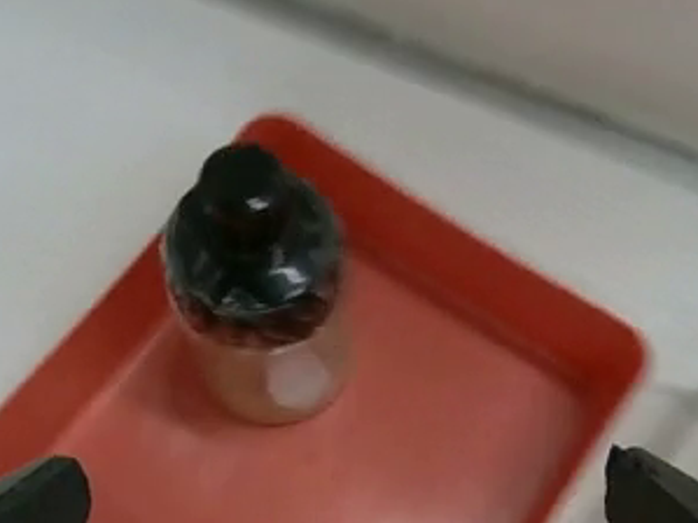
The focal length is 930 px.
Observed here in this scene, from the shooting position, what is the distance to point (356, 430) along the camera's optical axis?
1.215 ft

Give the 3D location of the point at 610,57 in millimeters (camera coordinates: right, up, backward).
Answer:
(120, 93, -428)

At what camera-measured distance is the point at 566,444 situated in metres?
0.37

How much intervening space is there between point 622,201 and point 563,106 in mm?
61

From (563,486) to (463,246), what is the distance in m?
0.10

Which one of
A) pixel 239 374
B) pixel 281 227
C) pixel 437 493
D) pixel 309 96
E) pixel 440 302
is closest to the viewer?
pixel 281 227

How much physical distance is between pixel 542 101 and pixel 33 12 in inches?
9.75

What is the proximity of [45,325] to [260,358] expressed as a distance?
0.13 metres

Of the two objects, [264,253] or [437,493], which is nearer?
[264,253]

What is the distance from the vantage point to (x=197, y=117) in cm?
43.4

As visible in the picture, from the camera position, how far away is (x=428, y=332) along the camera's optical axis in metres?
0.39

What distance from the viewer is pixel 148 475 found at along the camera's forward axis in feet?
1.18

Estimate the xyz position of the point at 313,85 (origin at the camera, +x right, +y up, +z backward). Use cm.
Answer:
(-1.6, 8.2, -44.5)

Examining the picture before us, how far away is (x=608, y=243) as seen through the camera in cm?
41.3

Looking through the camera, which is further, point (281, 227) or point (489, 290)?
point (489, 290)

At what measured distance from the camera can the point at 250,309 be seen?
10.98 inches

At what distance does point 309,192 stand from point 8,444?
14.6 cm

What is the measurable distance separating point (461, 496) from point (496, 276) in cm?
8.8

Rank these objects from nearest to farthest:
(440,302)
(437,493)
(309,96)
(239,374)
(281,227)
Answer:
1. (281,227)
2. (239,374)
3. (437,493)
4. (440,302)
5. (309,96)

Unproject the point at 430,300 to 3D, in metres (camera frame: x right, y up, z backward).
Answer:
(0.035, -0.017, -0.395)

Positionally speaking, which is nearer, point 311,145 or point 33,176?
point 311,145

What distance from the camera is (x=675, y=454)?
0.37m

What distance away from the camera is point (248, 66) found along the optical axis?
1.468 ft
